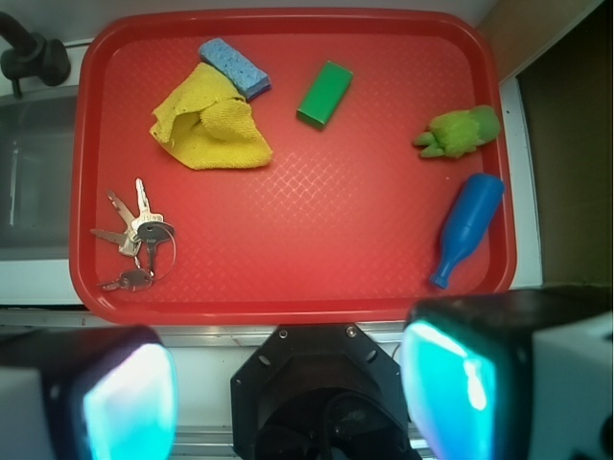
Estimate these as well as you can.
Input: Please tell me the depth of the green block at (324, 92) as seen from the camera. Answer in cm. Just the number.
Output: 29.3
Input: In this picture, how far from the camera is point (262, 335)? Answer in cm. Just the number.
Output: 29.4
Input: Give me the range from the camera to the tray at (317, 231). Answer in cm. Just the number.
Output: 29.5
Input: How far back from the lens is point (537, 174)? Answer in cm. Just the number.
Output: 31.0
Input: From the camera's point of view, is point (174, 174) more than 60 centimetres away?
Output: No.
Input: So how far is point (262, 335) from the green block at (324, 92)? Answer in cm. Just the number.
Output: 23.5
